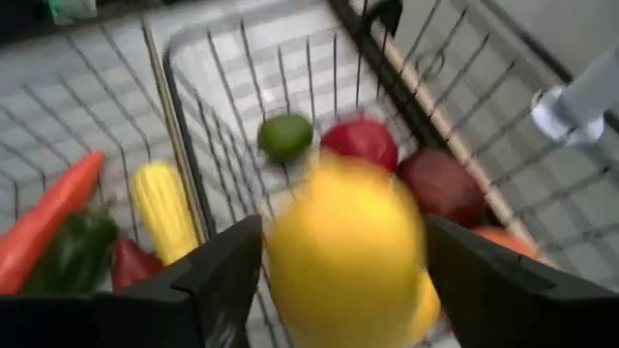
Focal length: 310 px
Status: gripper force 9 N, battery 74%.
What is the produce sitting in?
Wire baskets
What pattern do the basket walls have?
A wire grid
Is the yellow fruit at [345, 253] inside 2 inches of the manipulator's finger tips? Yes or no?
Yes.
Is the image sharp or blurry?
Blurry
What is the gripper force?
The gripper force is 9 N.
